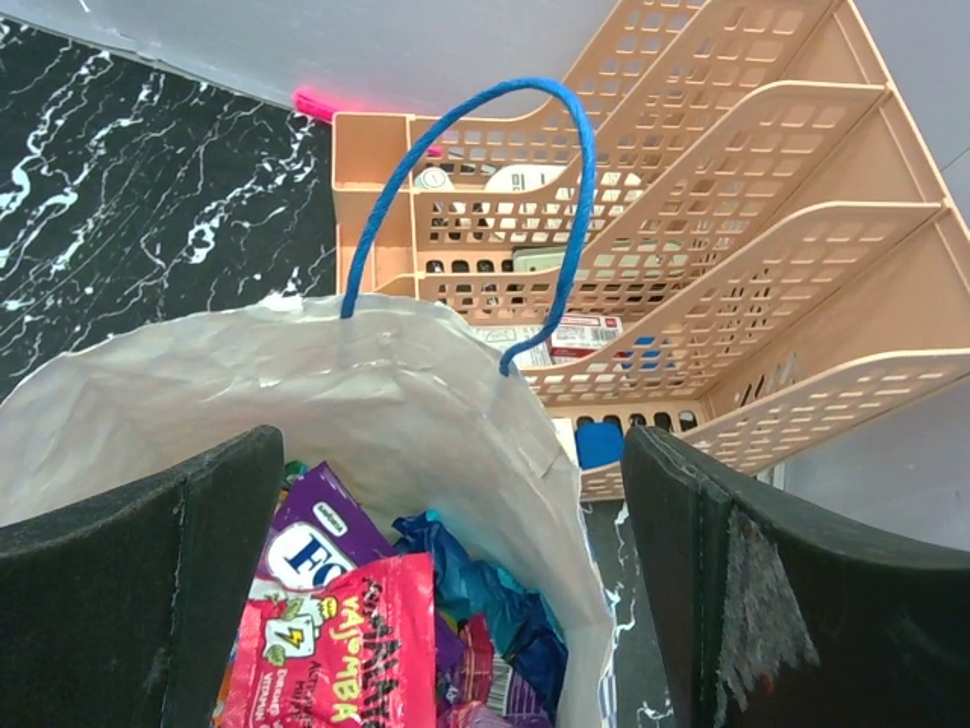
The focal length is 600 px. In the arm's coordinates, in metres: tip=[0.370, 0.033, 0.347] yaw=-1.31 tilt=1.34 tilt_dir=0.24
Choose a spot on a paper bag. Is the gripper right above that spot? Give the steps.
Paper bag: pixel (379, 379)
Spot straight below the gripper: (422, 551)
Offset right in the picture ≈ -0.025 m
Offset up in the picture ≈ 0.073 m
Picture right, in the arm's axes = (cos(yaw), sin(yaw)) = (cos(-1.31), sin(-1.31)) = (0.258, -0.966)
Picture up, in the arm's axes = (-sin(yaw), cos(yaw)) = (0.966, 0.258)
Move = offset right · picture right + offset up · picture up = -0.025 · (0.258, -0.966) + 0.073 · (0.966, 0.258) = (0.064, 0.043) m
Target = tip + move = (0.370, 0.033) + (0.064, 0.043) = (0.434, 0.076) m
Distance to move = √(0.064² + 0.043²) = 0.077 m
Lined up (within 0.02 m)? 0.077 ≥ 0.02, so no
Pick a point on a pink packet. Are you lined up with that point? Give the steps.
Pink packet: pixel (341, 645)
Spot straight below the gripper: (422, 551)
Offset right in the picture ≈ -0.036 m
Offset up in the picture ≈ -0.043 m
Picture right, in the arm's axes = (cos(yaw), sin(yaw)) = (cos(-1.31), sin(-1.31)) = (0.258, -0.966)
Picture up, in the arm's axes = (-sin(yaw), cos(yaw)) = (0.966, 0.258)
Move = offset right · picture right + offset up · picture up = -0.036 · (0.258, -0.966) + (-0.043) · (0.966, 0.258) = (-0.051, 0.024) m
Target = tip + move = (0.370, 0.033) + (-0.051, 0.024) = (0.319, 0.057) m
Distance to move = √((-0.051)² + 0.024²) = 0.056 m
Lined up (within 0.02 m)? 0.056 ≥ 0.02, so no
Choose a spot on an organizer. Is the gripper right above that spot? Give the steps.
Organizer: pixel (728, 228)
Spot straight below the gripper: (422, 551)
Offset right in the picture ≈ 0.215 m
Offset up in the picture ≈ 0.233 m
Picture right, in the arm's axes = (cos(yaw), sin(yaw)) = (cos(-1.31), sin(-1.31)) = (0.258, -0.966)
Picture up, in the arm's axes = (-sin(yaw), cos(yaw)) = (0.966, 0.258)
Move = offset right · picture right + offset up · picture up = 0.215 · (0.258, -0.966) + 0.233 · (0.966, 0.258) = (0.281, -0.148) m
Target = tip + move = (0.370, 0.033) + (0.281, -0.148) = (0.651, -0.115) m
Distance to move = √(0.281² + (-0.148)²) = 0.318 m
Lined up (within 0.02 m)? 0.318 ≥ 0.02, so no
